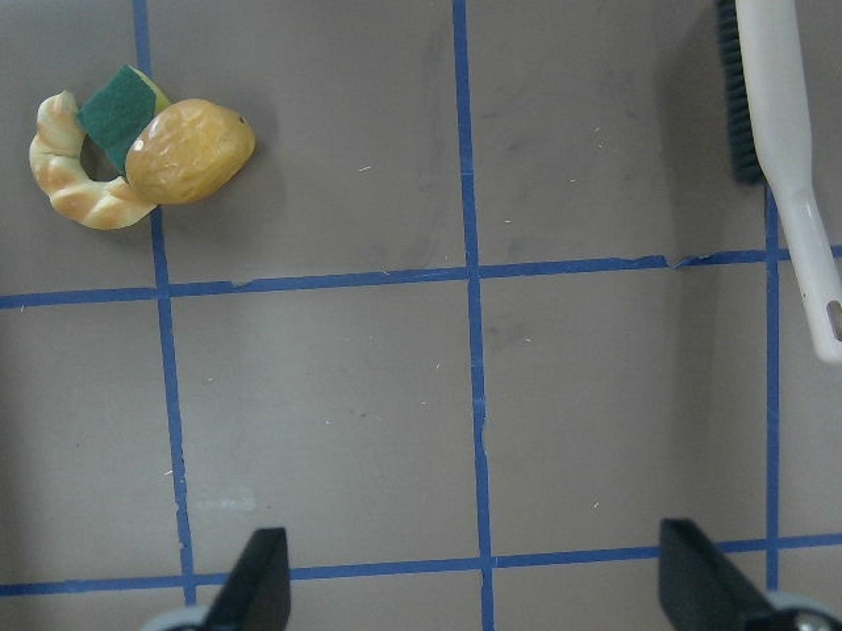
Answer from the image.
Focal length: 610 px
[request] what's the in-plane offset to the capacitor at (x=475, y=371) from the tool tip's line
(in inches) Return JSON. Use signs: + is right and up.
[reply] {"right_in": null, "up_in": null}
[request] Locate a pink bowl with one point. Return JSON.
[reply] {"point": null}
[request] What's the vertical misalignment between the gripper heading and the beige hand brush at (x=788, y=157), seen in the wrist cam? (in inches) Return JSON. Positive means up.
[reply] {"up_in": 5.6}
